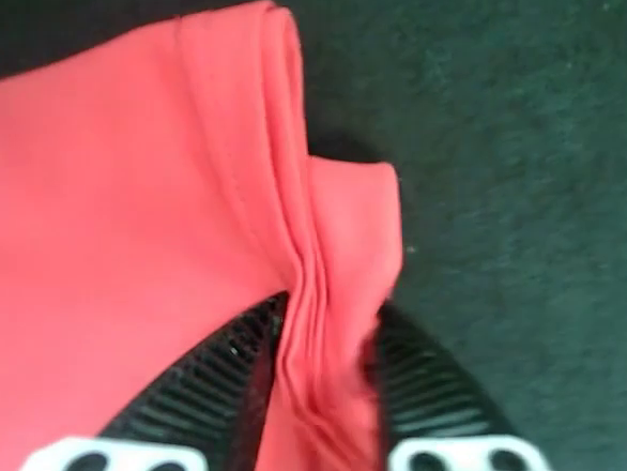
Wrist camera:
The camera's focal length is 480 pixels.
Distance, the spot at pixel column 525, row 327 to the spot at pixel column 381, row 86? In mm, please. 76 millimetres
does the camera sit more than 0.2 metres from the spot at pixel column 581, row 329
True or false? false
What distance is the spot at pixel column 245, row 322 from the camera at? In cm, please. 11.6 centimetres
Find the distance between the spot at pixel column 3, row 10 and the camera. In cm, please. 12.5 centimetres
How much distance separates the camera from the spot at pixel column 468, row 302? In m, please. 0.134 metres
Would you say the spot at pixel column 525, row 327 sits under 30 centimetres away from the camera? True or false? true
